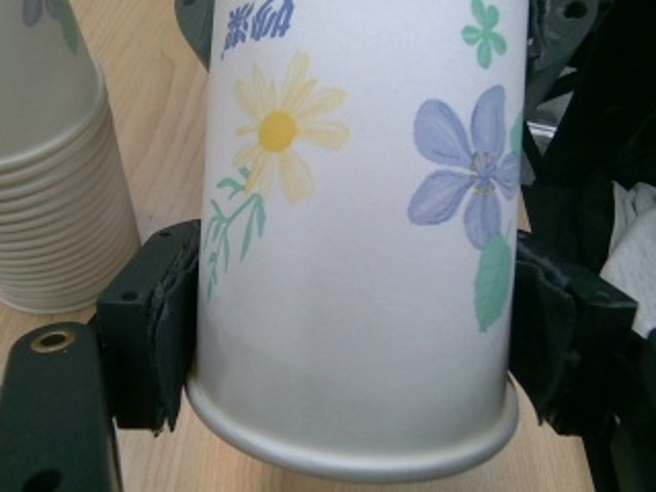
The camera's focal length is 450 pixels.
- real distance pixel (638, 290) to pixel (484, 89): 0.213 meters
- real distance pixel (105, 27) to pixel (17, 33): 0.247 meters
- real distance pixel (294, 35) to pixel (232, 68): 0.012 meters
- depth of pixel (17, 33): 0.105 meters
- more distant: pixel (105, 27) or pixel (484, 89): pixel (105, 27)
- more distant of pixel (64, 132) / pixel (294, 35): pixel (64, 132)
